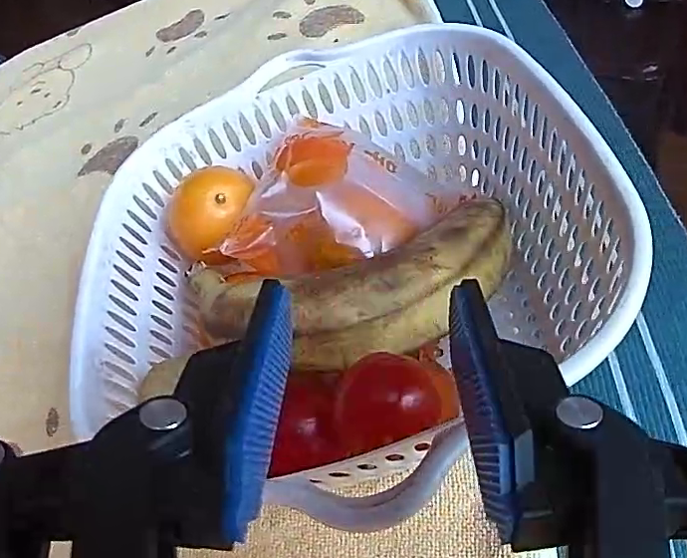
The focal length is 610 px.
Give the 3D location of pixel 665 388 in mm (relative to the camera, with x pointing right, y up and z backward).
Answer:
(106, -41, -184)

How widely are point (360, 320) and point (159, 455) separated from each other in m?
0.09

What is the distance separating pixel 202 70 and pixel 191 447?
0.35m

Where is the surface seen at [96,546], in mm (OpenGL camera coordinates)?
(-27, -31, -61)

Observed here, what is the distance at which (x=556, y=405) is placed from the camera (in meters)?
0.08

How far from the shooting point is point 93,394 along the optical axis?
16.6 centimetres

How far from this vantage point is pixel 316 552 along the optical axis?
18.5 centimetres

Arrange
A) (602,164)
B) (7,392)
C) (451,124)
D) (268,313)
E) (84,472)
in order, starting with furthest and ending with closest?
(7,392)
(451,124)
(602,164)
(268,313)
(84,472)

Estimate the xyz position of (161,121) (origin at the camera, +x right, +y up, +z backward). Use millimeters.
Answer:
(-115, 96, -364)

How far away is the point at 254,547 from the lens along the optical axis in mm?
191

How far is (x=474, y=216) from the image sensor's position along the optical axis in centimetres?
19.7

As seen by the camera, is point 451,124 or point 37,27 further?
point 37,27

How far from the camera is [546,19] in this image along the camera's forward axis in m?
0.33

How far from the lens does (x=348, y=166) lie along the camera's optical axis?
20.3 cm

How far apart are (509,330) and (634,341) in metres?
0.05

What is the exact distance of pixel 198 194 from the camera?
0.707ft

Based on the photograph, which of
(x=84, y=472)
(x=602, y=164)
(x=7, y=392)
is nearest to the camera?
(x=84, y=472)

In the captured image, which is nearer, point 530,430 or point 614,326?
point 530,430

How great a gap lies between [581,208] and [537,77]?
0.147 ft

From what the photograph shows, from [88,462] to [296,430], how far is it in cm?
8.8

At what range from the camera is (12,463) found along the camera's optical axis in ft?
0.24

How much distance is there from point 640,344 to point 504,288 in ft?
0.18

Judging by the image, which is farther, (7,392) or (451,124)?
(7,392)
